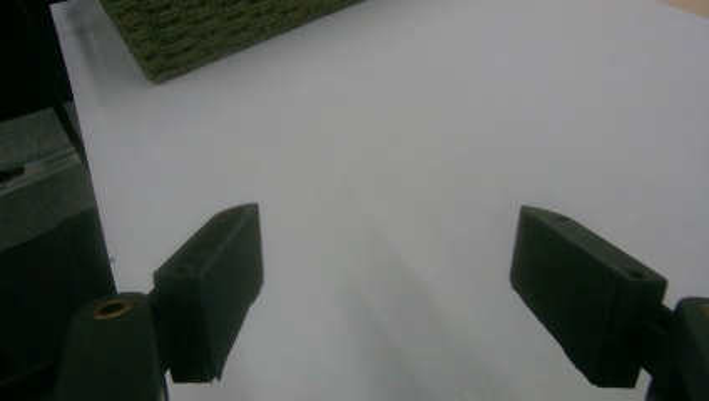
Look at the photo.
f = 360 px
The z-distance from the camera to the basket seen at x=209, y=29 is 31.4 cm.
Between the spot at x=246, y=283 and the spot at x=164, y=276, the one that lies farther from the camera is the spot at x=246, y=283.
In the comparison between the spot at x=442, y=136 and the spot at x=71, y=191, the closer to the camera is the spot at x=442, y=136.
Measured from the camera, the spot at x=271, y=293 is 19.5 cm away.
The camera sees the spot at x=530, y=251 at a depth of 9.1 cm.
